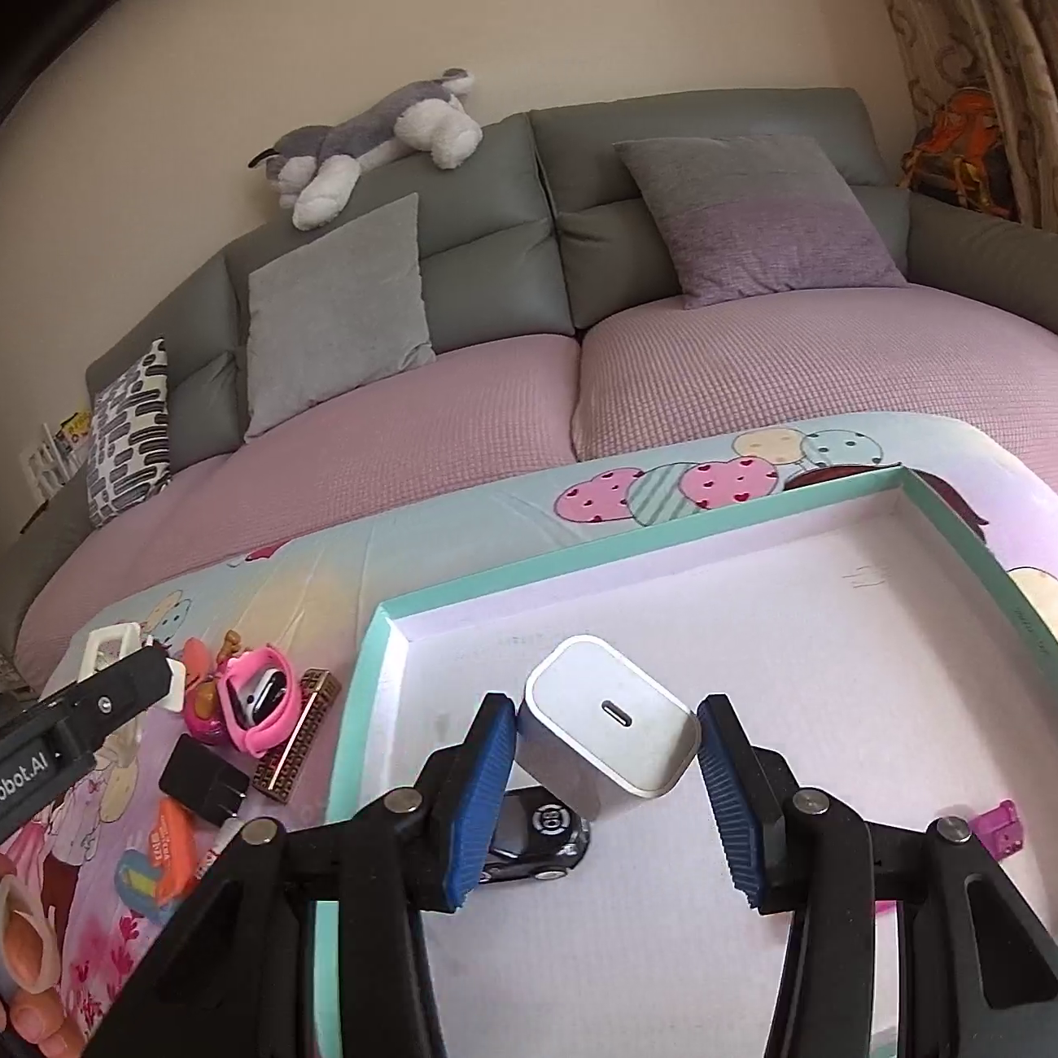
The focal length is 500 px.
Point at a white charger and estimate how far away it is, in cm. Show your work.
Location: (608, 725)
Edge pixels: (530, 676), (669, 790)
Size in pixels = sqrt((669 - 530)^2 + (790 - 676)^2) = 180 px
Real size ≈ 3.9 cm
Depth = focal length * real size / size in pixels = 500 * 3.9 / 180 = 10.8 cm
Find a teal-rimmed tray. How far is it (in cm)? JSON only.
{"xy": [1023, 607], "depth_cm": 15.3}
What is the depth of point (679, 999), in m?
0.115
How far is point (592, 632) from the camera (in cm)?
23.6
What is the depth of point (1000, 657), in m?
0.163
